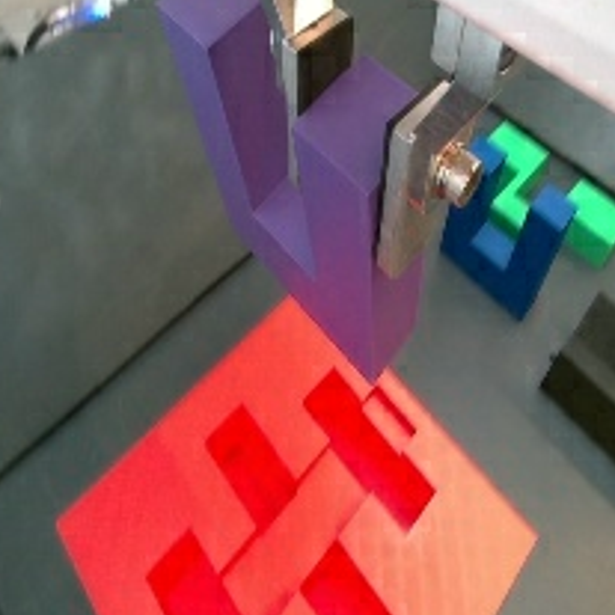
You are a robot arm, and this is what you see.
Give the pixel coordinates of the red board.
<301, 524>

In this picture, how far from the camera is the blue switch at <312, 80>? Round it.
I can't spot any blue switch.

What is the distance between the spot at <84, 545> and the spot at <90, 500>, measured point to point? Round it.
roughly 2 centimeters

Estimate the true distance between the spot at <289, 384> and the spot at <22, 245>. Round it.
About 23 centimeters apart.

